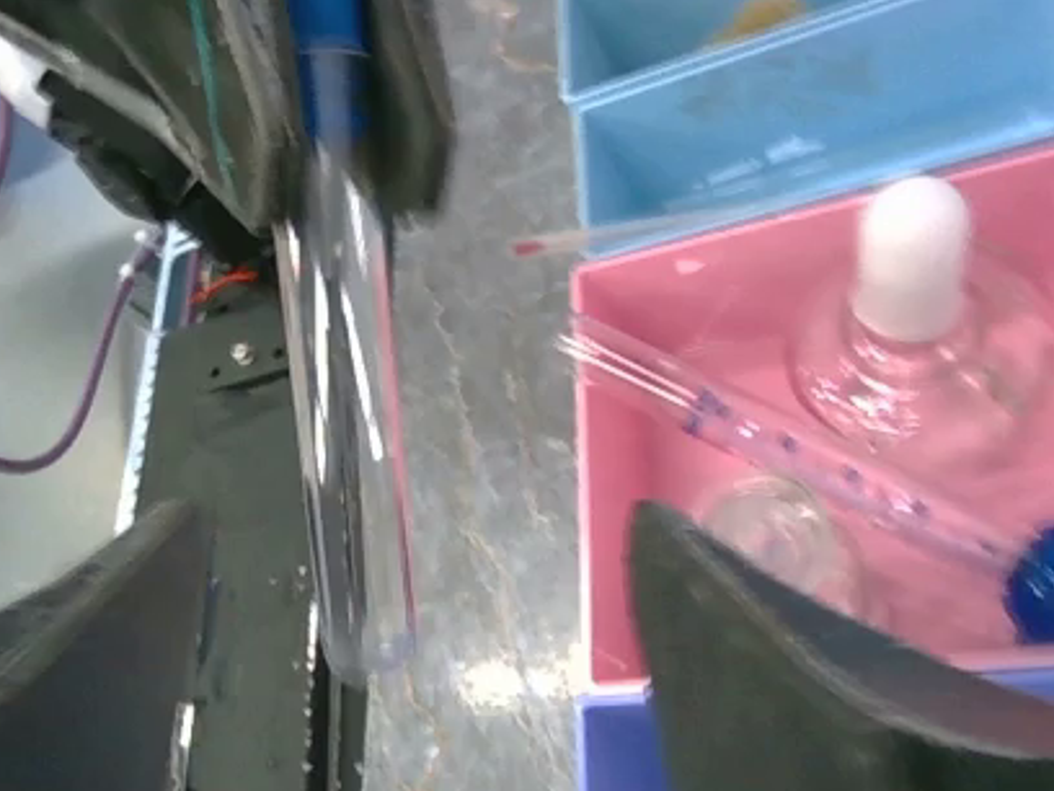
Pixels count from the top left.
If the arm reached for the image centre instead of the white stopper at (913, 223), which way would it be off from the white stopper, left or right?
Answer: left
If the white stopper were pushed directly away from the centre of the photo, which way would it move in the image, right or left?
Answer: right
